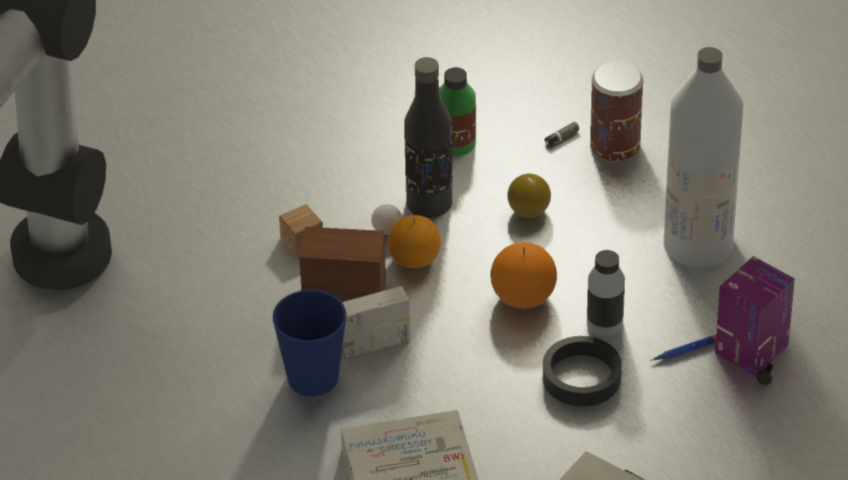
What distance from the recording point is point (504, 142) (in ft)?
13.25

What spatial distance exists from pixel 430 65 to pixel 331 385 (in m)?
0.42

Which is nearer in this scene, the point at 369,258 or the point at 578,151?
the point at 369,258

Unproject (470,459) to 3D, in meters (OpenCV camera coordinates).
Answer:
(0.054, 0.255, 3.590)

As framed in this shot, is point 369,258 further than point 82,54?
No

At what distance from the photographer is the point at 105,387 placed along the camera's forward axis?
3731 mm

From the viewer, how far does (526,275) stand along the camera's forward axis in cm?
376.4

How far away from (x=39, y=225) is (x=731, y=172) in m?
0.85

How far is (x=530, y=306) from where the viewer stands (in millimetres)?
3792

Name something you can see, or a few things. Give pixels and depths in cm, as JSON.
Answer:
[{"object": "box", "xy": [754, 315], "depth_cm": 366.2}, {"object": "ball", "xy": [529, 195], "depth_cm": 389.5}]

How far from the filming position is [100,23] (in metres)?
4.23

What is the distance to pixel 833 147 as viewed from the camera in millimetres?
4022

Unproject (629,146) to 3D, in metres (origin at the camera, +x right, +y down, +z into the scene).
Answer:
(0.266, -0.121, 3.990)

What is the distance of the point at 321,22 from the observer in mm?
4221

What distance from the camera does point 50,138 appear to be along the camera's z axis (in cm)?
371.9

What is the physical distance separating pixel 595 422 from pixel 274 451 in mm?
384

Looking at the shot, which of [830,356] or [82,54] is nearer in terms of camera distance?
[830,356]

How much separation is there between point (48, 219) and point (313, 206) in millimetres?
357
